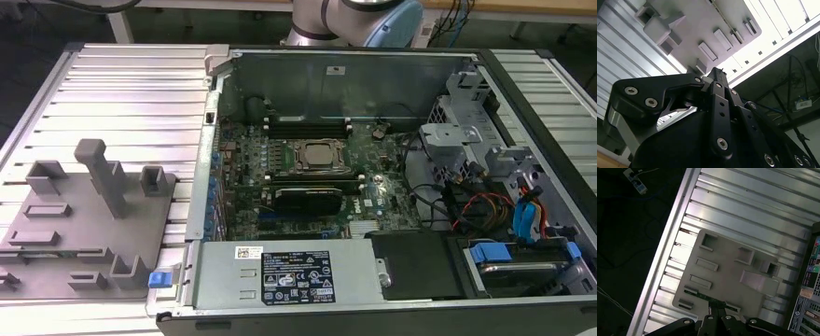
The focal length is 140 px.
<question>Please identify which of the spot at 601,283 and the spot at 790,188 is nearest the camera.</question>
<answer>The spot at 790,188</answer>
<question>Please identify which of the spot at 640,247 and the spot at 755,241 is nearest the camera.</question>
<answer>The spot at 755,241</answer>
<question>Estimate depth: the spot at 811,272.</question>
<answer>0.337 m</answer>
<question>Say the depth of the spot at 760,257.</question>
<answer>0.364 m</answer>
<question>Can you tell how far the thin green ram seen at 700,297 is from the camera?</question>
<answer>0.333 m</answer>
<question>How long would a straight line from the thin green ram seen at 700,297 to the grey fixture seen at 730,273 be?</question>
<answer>0.094 m</answer>
